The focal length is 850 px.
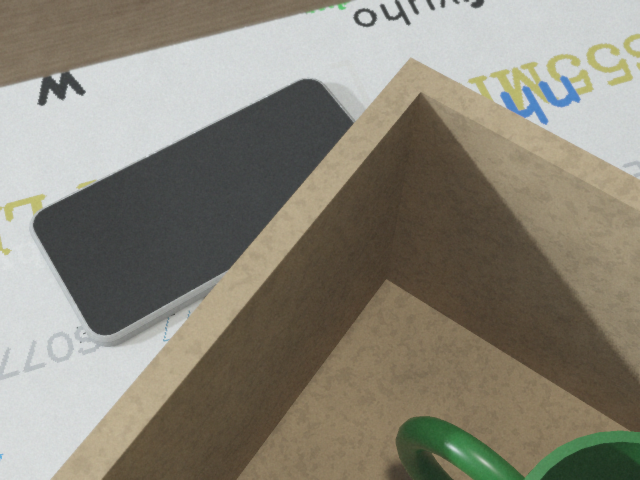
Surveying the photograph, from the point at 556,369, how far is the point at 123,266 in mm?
169

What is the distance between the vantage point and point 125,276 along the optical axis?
33.2 cm

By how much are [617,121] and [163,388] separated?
0.267 m

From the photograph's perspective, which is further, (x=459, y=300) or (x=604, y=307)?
(x=459, y=300)

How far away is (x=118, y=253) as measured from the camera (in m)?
0.337

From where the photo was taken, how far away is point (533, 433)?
31.0 centimetres

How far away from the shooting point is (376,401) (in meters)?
0.315

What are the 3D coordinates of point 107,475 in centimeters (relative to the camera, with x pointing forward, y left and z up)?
(18.6, 4.6, -5.1)

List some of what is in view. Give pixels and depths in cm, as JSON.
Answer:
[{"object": "phone", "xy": [184, 211], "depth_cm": 34.7}]

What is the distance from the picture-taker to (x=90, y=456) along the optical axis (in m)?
0.187

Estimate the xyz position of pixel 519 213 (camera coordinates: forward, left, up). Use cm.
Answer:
(25.1, -5.9, 0.8)

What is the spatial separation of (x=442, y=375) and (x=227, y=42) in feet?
0.616

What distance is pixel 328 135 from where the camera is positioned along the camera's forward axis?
36.6cm

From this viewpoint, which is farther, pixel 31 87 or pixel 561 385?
pixel 31 87

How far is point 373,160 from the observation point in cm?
23.3

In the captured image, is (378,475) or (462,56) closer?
(378,475)

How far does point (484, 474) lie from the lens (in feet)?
0.755
